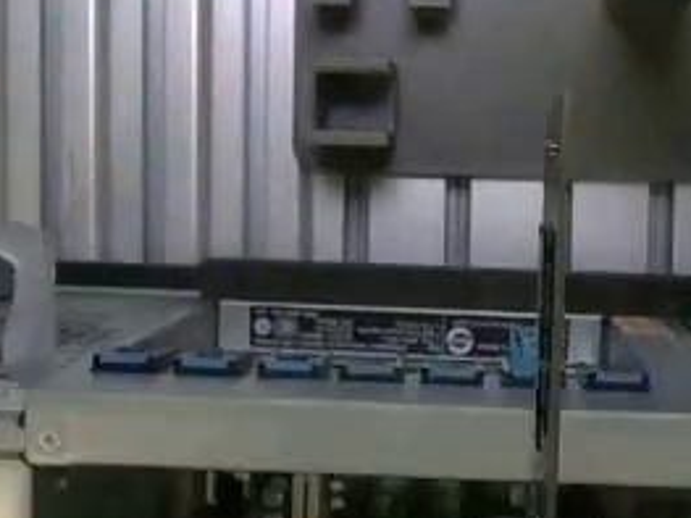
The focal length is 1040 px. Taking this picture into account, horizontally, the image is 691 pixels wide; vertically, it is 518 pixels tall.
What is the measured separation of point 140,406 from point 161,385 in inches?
0.42

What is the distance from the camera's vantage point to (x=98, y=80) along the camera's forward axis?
0.407 metres

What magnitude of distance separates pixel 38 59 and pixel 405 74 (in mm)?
141

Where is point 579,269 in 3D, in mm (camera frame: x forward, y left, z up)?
(395, -91, -4)

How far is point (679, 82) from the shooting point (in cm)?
37.6

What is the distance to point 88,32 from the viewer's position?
0.406 m

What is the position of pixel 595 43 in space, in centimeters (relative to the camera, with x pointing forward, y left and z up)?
(37.9, -9.4, 8.1)

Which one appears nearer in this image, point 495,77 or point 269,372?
point 269,372

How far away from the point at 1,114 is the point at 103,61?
4.5 cm

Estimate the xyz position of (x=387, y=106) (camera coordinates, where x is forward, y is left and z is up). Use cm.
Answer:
(38.0, -1.6, 5.6)

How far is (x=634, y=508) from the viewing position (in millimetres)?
379

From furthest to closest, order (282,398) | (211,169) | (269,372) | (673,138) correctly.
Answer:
1. (211,169)
2. (673,138)
3. (269,372)
4. (282,398)

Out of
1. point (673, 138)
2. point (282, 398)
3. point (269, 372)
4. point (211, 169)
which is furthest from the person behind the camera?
point (211, 169)

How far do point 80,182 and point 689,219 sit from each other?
236mm

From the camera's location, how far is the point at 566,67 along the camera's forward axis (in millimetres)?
381

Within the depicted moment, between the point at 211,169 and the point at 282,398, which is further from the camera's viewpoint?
the point at 211,169

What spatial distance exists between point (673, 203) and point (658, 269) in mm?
26

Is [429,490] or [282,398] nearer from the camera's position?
[282,398]

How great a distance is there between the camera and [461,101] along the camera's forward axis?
1.273 feet

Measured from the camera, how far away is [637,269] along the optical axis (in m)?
0.394

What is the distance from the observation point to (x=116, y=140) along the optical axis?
0.409 m

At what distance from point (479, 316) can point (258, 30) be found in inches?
5.42

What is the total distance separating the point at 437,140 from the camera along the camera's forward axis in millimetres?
391
